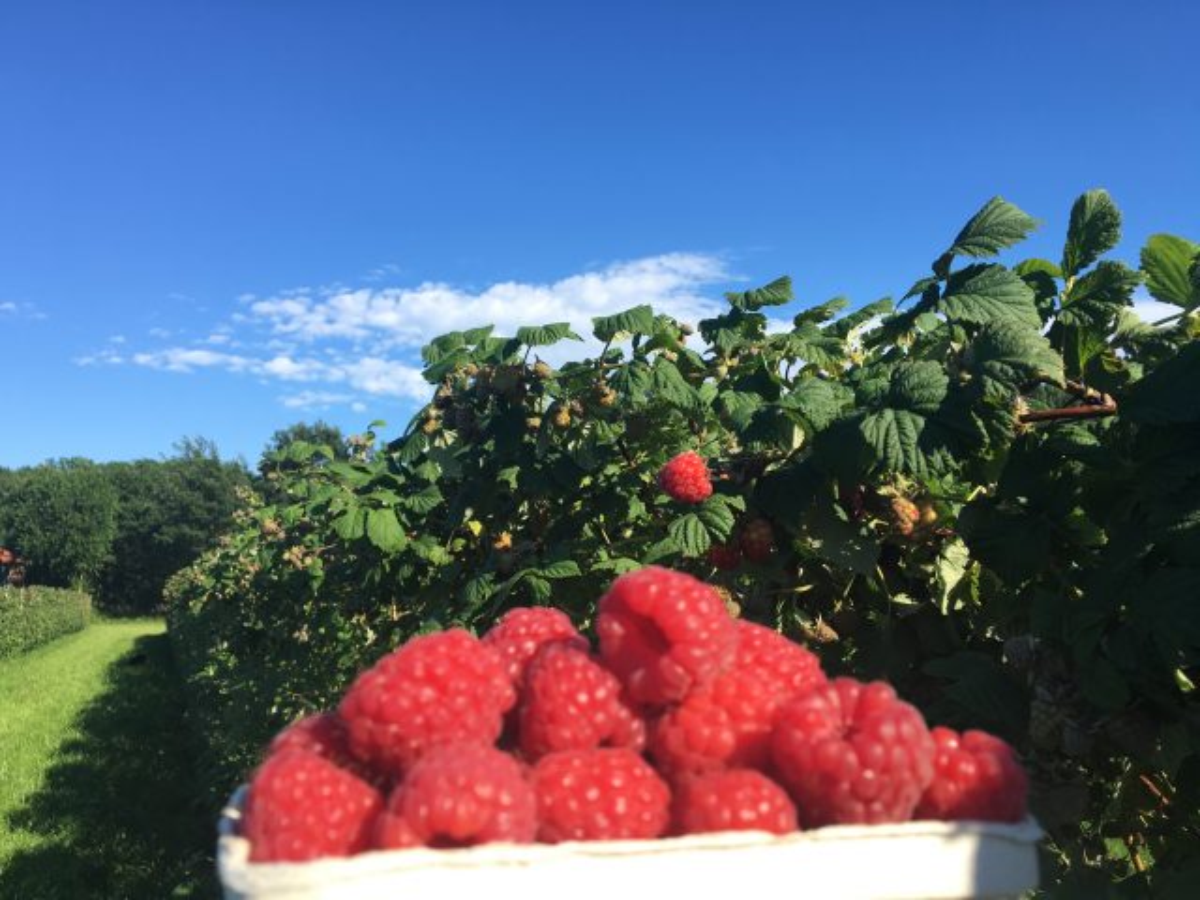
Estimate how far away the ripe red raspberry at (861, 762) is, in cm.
13.4
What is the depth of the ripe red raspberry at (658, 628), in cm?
14.7
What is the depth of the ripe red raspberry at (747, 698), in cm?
14.5
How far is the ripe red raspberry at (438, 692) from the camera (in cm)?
13.9
